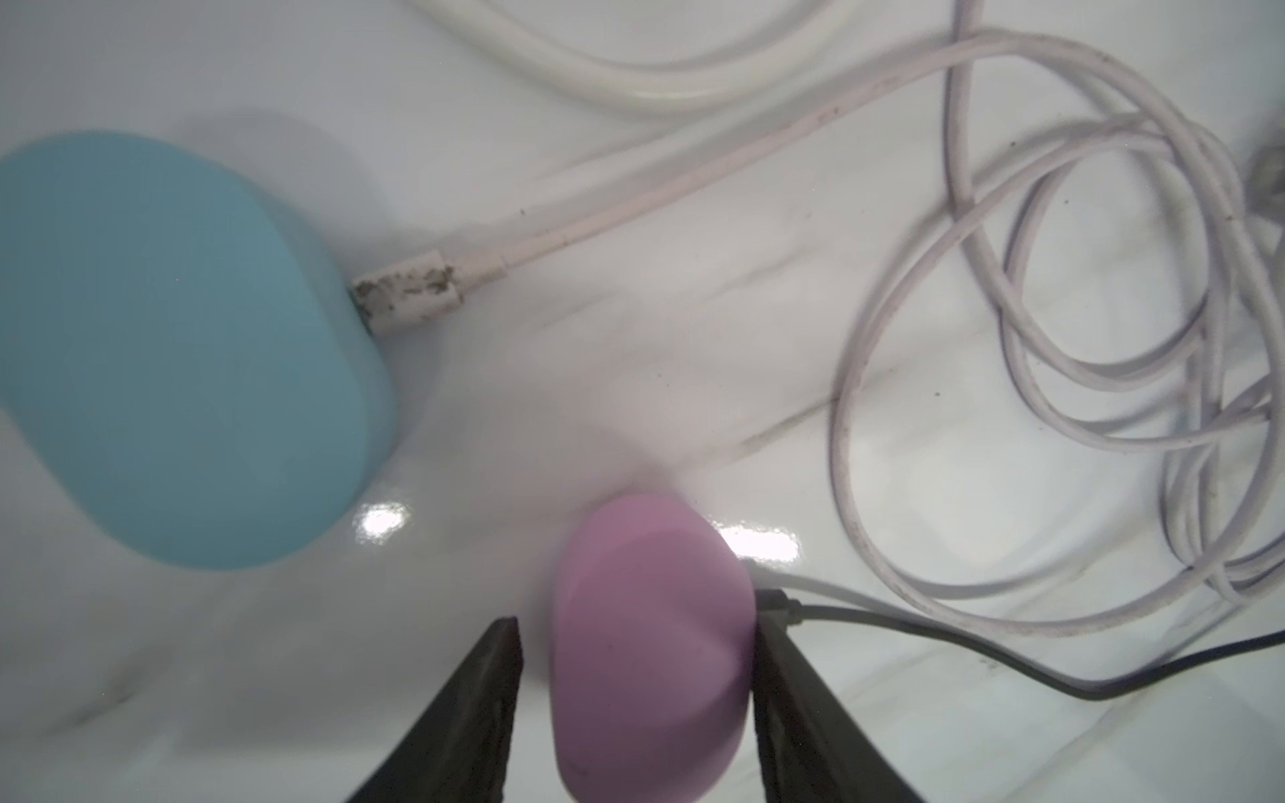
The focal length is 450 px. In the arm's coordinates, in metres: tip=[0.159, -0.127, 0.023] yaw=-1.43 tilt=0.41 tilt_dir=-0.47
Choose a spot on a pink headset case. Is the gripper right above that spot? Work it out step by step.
Pink headset case: pixel (647, 660)
Going straight down, the gripper lands at: (637, 646)
Error right in the image ≈ -0.002 m
Error up in the image ≈ 0.007 m, after correcting for the viewing angle (in raw pixels, the point is below the landing spot)
Image right, in the arm's axes = (cos(yaw), sin(yaw)) = (cos(-1.43), sin(-1.43)) = (0.140, -0.990)
Image up, in the arm's axes = (-sin(yaw), cos(yaw)) = (0.990, 0.140)
Move = error right × image right + error up × image up = -0.002 × (0.140, -0.990) + 0.007 × (0.990, 0.140) = (0.007, 0.003) m
New position = tip + move = (0.159, -0.127) + (0.007, 0.003) = (0.166, -0.124) m
Distance to move = √(0.007² + 0.003²) = 0.008 m
Lined up (within 0.02 m)? 0.008 < 0.02, so yes
